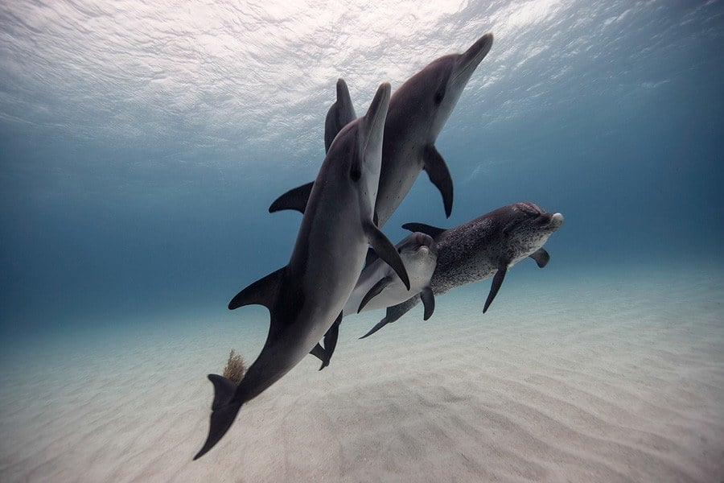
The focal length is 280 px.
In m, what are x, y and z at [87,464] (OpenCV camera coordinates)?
(-3.82, 3.10, 3.94)

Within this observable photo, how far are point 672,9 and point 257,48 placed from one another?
22.2 meters

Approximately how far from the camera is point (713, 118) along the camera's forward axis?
36594 millimetres

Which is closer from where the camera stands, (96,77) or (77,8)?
(77,8)

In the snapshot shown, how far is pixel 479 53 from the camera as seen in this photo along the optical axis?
87.3 inches

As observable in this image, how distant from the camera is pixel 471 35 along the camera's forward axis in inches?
544

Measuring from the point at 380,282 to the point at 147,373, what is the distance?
943 cm

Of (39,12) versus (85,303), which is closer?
(39,12)

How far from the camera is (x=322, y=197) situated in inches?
80.2

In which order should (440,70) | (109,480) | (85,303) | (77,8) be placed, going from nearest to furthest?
(440,70) < (109,480) < (77,8) < (85,303)

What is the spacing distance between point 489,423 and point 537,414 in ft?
1.88

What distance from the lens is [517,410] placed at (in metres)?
3.31

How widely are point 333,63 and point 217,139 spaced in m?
12.1

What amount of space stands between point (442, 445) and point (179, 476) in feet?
9.61

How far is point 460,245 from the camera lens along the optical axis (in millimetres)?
3236

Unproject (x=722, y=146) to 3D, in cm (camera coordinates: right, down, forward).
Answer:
(6392, -1689, 5012)

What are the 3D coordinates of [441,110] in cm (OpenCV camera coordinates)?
(65, -107, 231)

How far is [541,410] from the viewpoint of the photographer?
326cm

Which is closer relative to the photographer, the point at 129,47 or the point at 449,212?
the point at 449,212

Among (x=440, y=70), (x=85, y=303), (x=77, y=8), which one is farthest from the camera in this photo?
(x=85, y=303)

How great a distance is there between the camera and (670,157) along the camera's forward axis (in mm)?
61625

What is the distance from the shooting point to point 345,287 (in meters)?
2.05

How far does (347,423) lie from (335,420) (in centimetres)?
19
